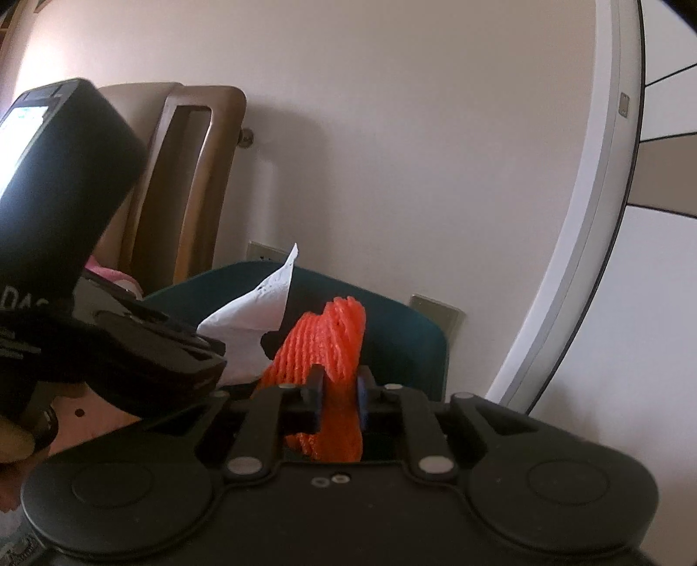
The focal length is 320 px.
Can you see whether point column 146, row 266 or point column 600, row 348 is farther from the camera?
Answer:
point column 146, row 266
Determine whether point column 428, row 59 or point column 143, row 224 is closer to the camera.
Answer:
point column 428, row 59
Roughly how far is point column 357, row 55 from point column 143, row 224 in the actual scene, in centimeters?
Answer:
45.8
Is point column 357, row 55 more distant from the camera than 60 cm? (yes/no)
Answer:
No
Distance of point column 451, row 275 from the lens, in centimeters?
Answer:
46.8
